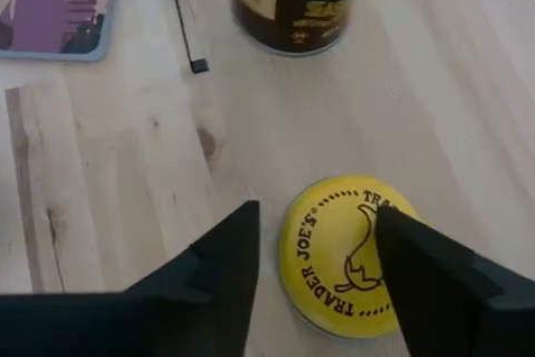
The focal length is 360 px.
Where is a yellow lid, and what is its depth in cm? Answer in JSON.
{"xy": [343, 265], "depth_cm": 11.4}
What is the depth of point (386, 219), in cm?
9.6
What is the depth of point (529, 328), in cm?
4.9
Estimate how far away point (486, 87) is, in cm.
32.1
